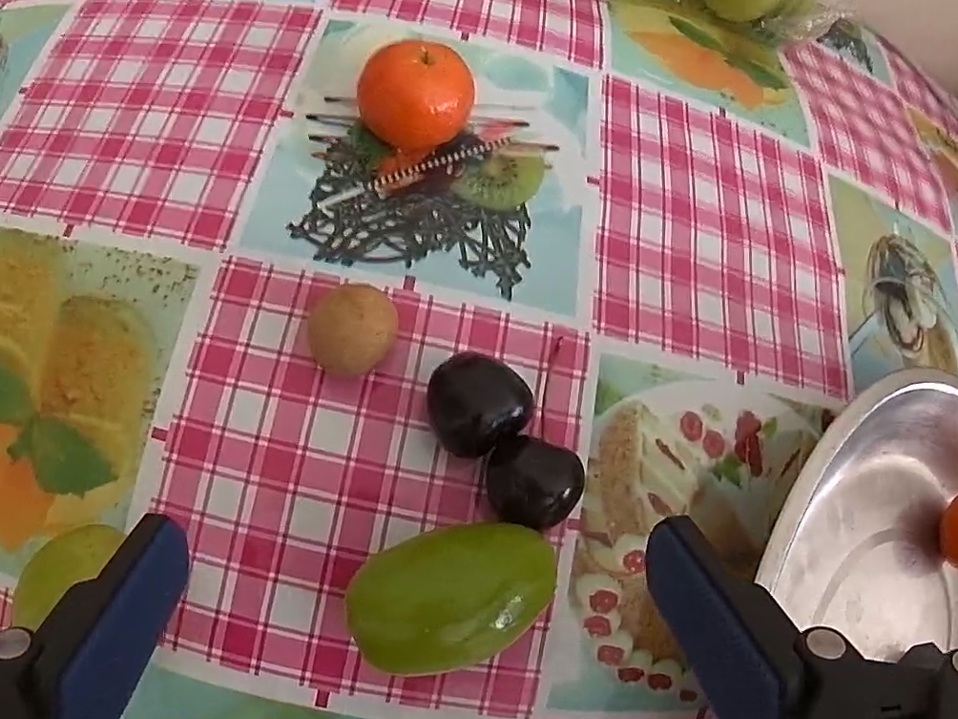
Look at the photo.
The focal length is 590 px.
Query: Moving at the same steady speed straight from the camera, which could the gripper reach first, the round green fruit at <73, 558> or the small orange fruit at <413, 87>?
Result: the round green fruit
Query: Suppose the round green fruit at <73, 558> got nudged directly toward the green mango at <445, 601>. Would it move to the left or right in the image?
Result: right
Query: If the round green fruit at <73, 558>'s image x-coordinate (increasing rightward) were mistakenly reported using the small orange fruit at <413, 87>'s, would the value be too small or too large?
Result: too large
